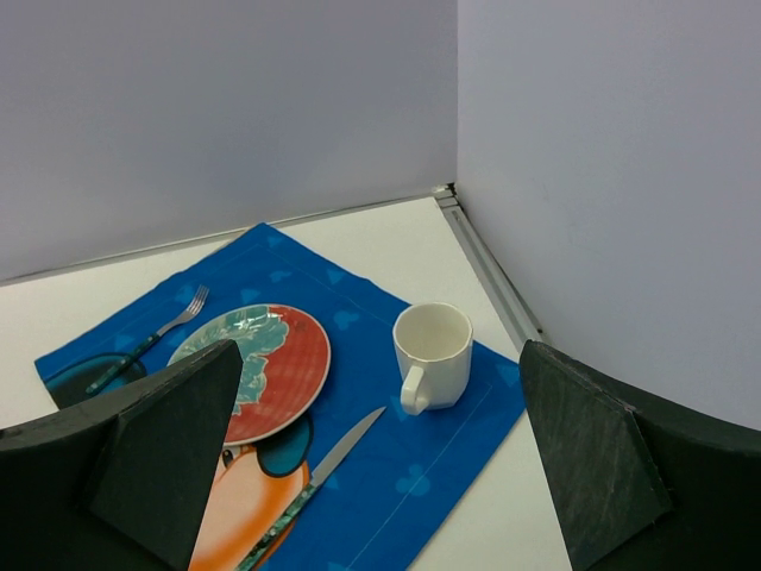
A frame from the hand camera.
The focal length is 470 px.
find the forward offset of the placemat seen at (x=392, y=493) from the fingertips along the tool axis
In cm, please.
About 7 cm, forward only.

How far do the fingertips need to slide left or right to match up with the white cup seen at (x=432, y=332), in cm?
Maybe 6 cm right.

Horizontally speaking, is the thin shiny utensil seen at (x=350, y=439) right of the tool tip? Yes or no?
no

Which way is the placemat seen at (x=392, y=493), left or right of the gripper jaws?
For the placemat seen at (x=392, y=493), it's right.

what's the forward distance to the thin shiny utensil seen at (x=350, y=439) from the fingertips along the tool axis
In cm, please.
Approx. 13 cm.

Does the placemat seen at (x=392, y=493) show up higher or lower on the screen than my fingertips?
The placemat seen at (x=392, y=493) is lower in the image.

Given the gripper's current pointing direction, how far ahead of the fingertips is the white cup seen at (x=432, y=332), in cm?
22 cm from the fingertips.

